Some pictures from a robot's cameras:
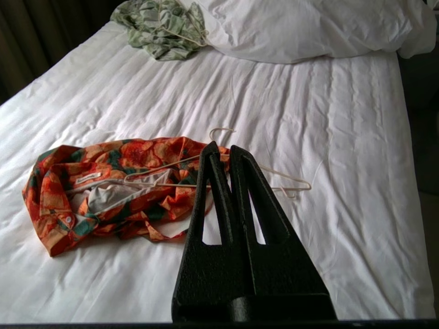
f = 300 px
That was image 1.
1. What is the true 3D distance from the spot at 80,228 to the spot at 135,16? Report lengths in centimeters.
96.1 centimeters.
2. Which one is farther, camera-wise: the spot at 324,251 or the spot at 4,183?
The spot at 4,183.
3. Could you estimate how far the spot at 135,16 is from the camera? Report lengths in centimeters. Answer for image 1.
117.8 centimeters.
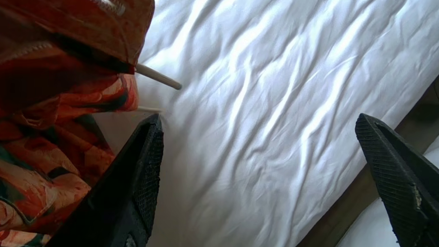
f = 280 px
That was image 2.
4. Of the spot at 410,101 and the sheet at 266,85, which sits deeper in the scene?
The spot at 410,101.
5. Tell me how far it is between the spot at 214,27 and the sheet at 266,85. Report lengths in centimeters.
11.9 centimeters.
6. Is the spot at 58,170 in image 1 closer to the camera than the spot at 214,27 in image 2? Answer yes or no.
No.
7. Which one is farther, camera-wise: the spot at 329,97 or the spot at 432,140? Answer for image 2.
The spot at 432,140.
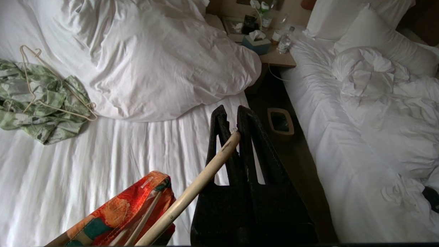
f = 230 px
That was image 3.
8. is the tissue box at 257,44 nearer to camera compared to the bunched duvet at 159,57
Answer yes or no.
No.
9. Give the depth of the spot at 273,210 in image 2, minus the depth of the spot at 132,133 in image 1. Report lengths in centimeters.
-31.4 centimeters.
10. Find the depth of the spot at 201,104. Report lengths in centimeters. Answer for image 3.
105.3 centimeters.
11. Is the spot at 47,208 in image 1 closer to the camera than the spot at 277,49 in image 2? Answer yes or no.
No.
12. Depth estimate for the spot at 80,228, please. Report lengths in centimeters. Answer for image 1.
54.2 centimeters.
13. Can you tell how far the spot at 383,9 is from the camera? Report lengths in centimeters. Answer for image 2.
52.0 centimeters.
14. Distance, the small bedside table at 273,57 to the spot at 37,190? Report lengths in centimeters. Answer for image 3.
142.4 centimeters.
